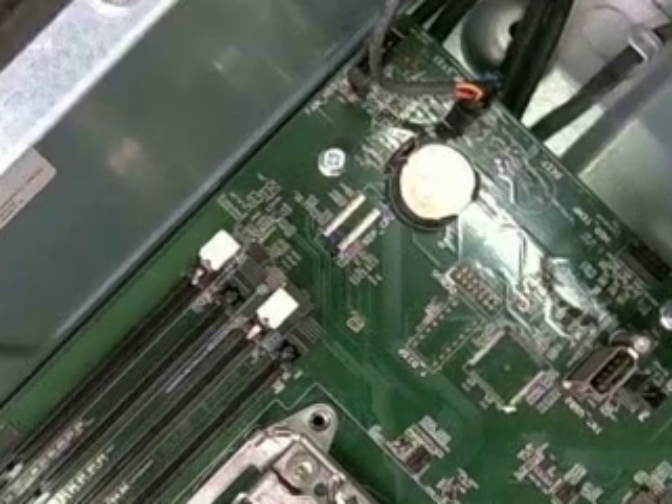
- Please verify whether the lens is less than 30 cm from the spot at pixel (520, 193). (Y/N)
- Y
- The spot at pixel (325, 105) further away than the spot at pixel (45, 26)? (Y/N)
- Y
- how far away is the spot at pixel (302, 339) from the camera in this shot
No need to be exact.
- 20 cm
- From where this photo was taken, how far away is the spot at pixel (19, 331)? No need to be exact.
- 17 cm
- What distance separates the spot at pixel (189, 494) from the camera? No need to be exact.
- 21 cm
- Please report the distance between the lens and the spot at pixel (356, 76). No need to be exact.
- 23 cm
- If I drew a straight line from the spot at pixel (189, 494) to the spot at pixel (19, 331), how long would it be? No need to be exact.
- 7 cm
